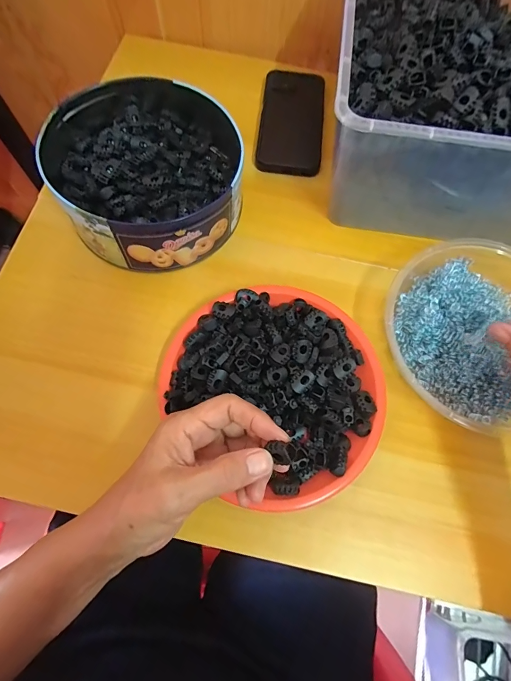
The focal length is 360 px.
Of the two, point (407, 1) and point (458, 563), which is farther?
point (407, 1)

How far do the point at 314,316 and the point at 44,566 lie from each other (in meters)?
0.274

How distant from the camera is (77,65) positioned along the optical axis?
0.600m

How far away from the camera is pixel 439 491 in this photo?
322 millimetres

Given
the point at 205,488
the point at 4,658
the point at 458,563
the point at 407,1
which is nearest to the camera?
the point at 205,488

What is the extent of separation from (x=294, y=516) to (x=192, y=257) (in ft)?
0.874

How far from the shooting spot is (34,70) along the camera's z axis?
1.842ft

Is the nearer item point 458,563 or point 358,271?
point 458,563

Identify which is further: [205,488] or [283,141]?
[283,141]

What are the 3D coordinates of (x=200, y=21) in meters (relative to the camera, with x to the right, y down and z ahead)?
(-0.074, -0.425, 0.475)

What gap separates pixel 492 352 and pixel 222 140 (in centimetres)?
37.2

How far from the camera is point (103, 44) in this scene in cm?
60.6

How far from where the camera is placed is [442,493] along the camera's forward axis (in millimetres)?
320

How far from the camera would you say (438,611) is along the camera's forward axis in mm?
559

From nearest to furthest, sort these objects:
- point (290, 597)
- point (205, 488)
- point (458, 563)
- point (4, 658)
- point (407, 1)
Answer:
point (205, 488), point (4, 658), point (458, 563), point (407, 1), point (290, 597)

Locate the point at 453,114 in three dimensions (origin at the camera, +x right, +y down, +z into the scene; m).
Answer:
(0.159, -0.181, 0.285)

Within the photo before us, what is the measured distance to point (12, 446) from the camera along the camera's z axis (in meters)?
0.320

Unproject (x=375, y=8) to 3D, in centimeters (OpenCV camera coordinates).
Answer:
(11.6, -32.2, 34.5)

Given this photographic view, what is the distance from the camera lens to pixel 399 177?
1.077 ft

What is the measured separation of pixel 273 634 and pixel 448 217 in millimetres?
485

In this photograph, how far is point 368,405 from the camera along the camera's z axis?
0.309 metres

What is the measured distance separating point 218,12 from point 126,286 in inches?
15.07

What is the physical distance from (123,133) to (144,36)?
228 millimetres
